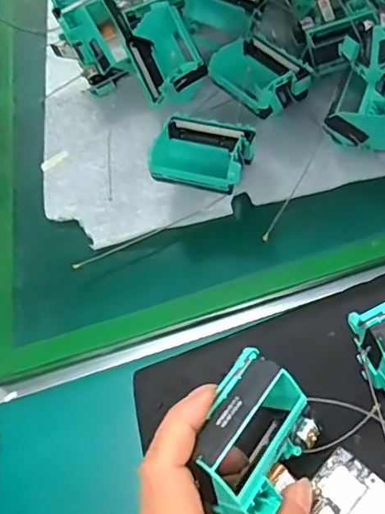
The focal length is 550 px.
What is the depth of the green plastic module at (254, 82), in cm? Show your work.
Opposite edges: (225, 45), (298, 100)
True span ≈ 7.8 cm
Span in pixels = √((298 - 225)² + (100 - 45)²) = 91 px
Depth = focal length × true span / span in pixels = 550 × 7.8 / 91 = 47.1 cm
